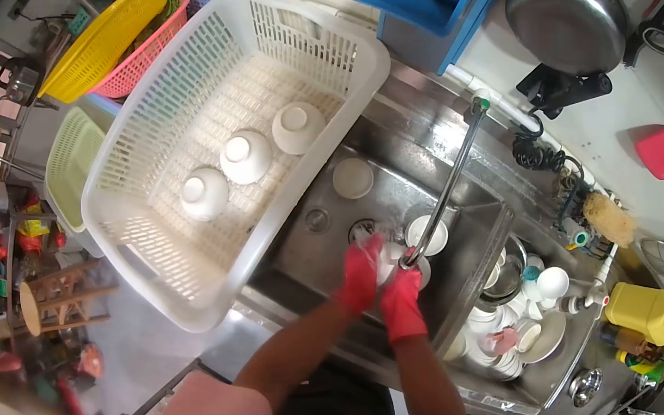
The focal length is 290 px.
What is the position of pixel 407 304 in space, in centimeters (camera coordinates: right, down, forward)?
(12.7, 16.6, 45.3)

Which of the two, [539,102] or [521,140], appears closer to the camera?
[539,102]

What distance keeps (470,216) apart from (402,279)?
0.43 meters

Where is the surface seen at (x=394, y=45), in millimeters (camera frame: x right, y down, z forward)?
(93, -266, 400)

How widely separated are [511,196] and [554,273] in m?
0.33

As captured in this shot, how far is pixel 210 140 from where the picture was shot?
587 millimetres

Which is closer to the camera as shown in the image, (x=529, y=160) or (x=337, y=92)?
(x=529, y=160)

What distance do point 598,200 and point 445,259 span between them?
45.3cm

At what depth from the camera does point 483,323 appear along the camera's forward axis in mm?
725

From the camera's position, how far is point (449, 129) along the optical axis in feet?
1.94

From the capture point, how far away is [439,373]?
0.37 metres

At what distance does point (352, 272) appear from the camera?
0.54 metres

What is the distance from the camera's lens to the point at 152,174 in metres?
0.60

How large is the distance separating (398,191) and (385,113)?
0.855ft

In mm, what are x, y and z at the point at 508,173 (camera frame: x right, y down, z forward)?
(409, -89, 574)

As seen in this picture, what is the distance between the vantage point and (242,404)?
0.24 meters

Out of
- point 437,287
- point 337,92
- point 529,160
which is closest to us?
point 529,160

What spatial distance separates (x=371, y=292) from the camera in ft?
1.70

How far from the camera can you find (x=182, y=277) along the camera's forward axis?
47.2 centimetres

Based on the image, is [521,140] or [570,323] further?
[570,323]

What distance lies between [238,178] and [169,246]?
0.21 meters

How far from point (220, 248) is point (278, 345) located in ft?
0.95

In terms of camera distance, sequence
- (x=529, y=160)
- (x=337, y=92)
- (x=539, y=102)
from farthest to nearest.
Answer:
(x=337, y=92)
(x=529, y=160)
(x=539, y=102)
